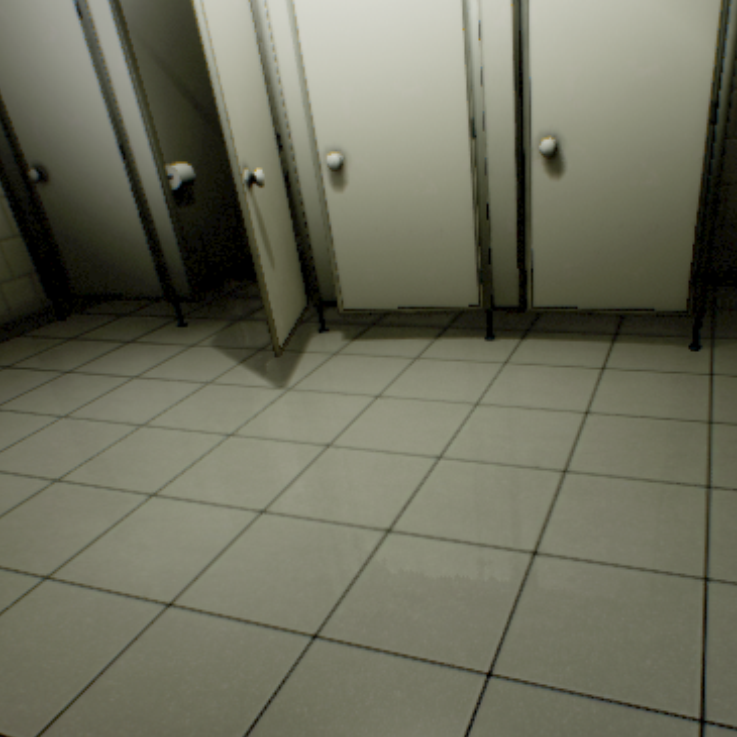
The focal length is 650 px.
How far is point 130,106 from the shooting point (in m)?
4.16

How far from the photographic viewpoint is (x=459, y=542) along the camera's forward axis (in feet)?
6.60

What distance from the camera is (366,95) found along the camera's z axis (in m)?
3.41

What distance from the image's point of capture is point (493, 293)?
357 centimetres

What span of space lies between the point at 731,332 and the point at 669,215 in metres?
0.81

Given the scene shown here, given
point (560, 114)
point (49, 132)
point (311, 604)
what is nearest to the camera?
point (311, 604)

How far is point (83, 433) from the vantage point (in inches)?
127

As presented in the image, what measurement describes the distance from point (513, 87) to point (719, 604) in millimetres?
2492

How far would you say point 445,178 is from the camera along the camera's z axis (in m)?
3.44

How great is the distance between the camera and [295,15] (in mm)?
3374

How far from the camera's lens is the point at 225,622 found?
1.83 metres

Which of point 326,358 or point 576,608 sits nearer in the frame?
point 576,608

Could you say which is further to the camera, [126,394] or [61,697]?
[126,394]

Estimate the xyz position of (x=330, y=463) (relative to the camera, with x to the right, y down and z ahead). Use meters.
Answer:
(-0.14, 0.40, 2.62)

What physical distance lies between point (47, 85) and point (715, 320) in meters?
4.11

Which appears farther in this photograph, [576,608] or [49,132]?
[49,132]

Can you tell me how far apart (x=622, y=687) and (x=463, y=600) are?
507 millimetres

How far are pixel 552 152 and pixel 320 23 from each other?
48.6 inches

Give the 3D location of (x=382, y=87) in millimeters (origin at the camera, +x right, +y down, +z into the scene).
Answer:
(97, -1309, 3375)

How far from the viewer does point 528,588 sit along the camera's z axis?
5.77 ft

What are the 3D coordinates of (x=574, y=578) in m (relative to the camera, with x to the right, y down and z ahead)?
(0.61, 0.62, 1.77)

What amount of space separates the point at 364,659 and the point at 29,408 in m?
2.69

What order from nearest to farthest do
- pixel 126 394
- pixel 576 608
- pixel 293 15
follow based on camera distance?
pixel 576 608 < pixel 293 15 < pixel 126 394
